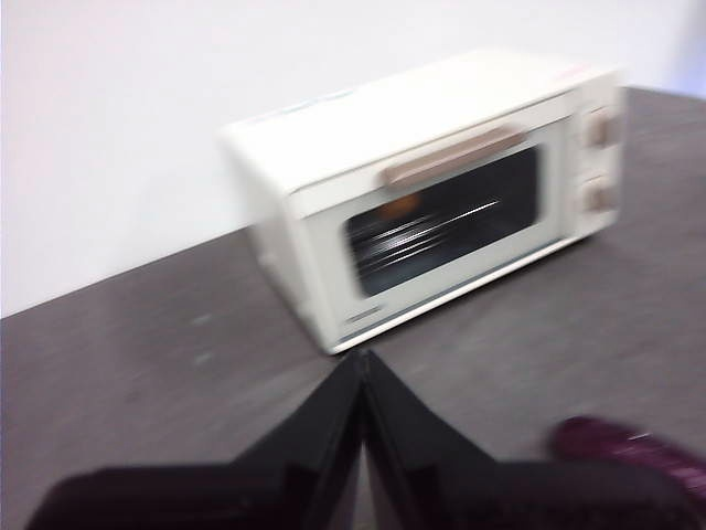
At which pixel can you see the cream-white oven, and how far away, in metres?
(441, 188), 0.449 metres

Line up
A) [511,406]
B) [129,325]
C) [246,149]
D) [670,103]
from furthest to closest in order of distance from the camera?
[670,103] → [129,325] → [246,149] → [511,406]

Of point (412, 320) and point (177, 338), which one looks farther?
point (177, 338)

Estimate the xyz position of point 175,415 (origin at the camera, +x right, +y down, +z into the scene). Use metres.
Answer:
(-0.178, 0.144, 0.483)

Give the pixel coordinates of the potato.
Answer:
(399, 205)

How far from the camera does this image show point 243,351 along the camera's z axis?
1.791 ft

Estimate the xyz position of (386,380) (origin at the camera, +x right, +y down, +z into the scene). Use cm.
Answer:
(0.6, 2.5, 11.0)

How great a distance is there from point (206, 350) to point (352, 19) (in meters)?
0.511

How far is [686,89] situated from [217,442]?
1.290 metres

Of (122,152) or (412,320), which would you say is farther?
(122,152)

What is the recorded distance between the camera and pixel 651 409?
397 millimetres

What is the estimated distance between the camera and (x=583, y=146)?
498 millimetres

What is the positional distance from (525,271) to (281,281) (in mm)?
279

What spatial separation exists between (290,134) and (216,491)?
1.471 ft

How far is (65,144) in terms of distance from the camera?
2.063ft

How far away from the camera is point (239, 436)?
0.448 metres

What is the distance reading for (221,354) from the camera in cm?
54.7

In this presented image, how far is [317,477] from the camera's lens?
0.073 meters

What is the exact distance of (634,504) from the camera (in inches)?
2.02
